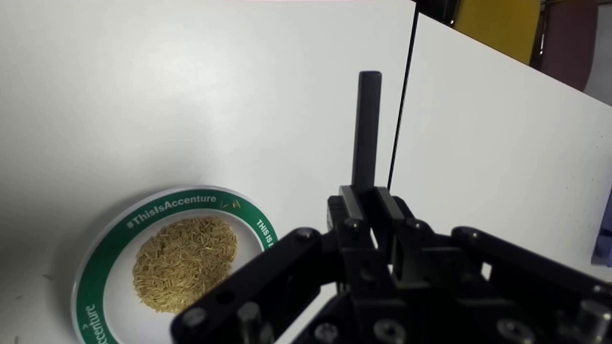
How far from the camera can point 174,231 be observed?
0.962 feet

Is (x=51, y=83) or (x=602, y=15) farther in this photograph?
(x=602, y=15)

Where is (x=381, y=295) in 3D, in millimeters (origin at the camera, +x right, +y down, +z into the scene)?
(18, 31, 86)

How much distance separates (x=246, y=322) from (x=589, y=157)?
102.5cm

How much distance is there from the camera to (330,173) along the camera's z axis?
410 millimetres

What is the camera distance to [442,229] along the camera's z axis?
0.559 metres

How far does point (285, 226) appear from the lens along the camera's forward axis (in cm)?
39.0

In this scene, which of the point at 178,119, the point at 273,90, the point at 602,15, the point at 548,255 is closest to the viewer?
the point at 178,119

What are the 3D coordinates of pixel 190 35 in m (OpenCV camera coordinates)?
(-0.100, -0.117, 0.297)

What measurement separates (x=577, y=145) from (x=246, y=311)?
0.941 metres

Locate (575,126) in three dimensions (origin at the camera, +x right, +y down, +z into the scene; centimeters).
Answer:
(58.5, -10.1, 75.8)

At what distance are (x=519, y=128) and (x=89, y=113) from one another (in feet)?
2.165

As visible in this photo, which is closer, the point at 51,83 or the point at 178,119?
the point at 51,83

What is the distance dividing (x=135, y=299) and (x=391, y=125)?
0.343m

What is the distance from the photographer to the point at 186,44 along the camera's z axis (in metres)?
0.297

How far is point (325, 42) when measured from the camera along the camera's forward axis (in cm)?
37.3

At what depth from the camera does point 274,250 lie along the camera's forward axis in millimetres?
111

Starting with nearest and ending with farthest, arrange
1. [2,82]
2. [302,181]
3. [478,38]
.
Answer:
1. [2,82]
2. [302,181]
3. [478,38]

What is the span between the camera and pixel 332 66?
15.08 inches

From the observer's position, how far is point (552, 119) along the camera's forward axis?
2.269 ft

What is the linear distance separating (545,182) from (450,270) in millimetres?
782

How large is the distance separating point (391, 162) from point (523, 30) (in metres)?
0.892
